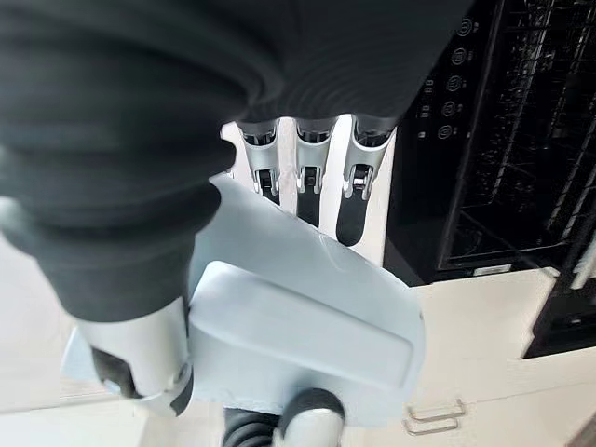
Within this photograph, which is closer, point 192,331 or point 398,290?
point 192,331

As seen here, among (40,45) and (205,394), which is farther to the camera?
(205,394)

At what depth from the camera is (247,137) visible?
132 millimetres

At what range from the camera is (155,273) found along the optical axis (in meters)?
0.062

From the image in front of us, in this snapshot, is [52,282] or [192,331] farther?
[192,331]

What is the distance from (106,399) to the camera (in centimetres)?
64.5

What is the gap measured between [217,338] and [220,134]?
6.5cm

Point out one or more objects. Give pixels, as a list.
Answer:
- black wire rack [532, 120]

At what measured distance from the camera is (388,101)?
81mm

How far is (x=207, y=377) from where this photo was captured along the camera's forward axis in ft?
0.329

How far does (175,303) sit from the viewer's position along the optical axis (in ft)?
0.237

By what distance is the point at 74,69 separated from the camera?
0.039 meters

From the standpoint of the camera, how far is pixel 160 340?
74 mm

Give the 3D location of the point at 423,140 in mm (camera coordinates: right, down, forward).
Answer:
(180, -125, 374)

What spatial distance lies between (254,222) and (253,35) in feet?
0.236

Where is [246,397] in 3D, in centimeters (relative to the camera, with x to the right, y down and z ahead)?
(-1.3, 5.9, 11.0)

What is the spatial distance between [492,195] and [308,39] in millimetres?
510

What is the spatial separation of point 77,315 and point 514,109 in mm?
508
